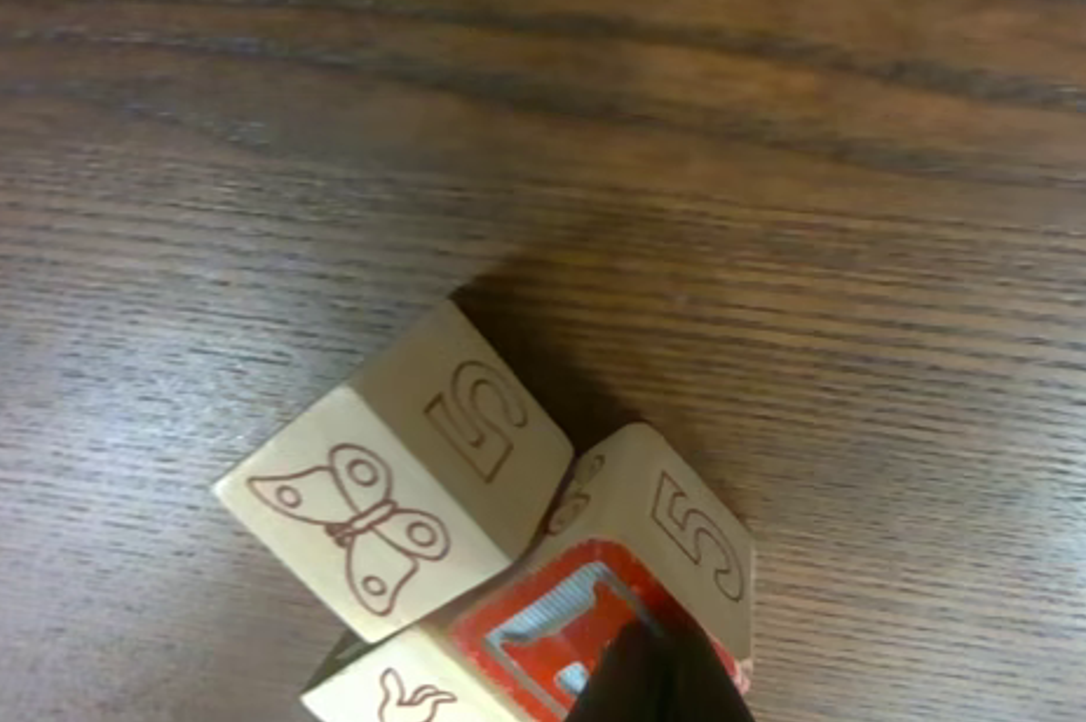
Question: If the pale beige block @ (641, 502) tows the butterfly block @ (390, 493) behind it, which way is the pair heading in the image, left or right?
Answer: right

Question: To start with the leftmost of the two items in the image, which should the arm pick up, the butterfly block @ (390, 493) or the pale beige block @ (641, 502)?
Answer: the butterfly block

